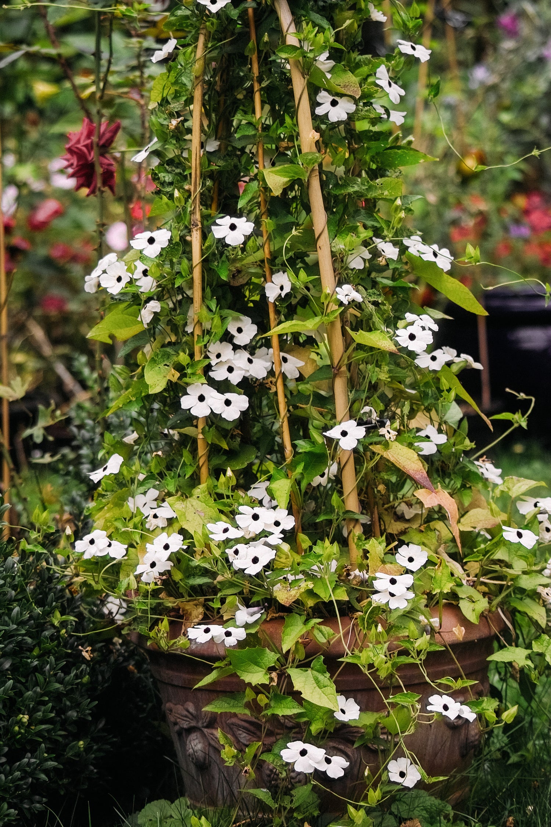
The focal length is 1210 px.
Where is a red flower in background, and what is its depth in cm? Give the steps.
Location: (86, 157)
Opposite edges: (87, 194), (91, 121)
Apparent size = √((91 − 87)² + (194 − 121)²) = 73 px
True size ≈ 9.7 cm
Distance = focal length × true size / apparent size = 1210 × 9.7 / 73 = 160.8 cm
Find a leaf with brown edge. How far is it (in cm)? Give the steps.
Location: (406, 462)
Opposite edges: (370, 445), (434, 486)
Apparent size = √((434 − 370)² + (486 − 445)²) = 76 px
True size ≈ 7.6 cm
Distance = focal length × true size / apparent size = 1210 × 7.6 / 76 = 121.0 cm
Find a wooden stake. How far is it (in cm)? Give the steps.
Location: (267, 277)
Opposite edges: (251, 8), (301, 550)
Apparent size = √((301 − 251)² + (550 − 8)²) = 544 px
True size ≈ 56.9 cm
Distance = focal length × true size / apparent size = 1210 × 56.9 / 544 = 126.6 cm
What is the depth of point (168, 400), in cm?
132.7
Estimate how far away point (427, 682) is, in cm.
124.5
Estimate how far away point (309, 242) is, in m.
1.264
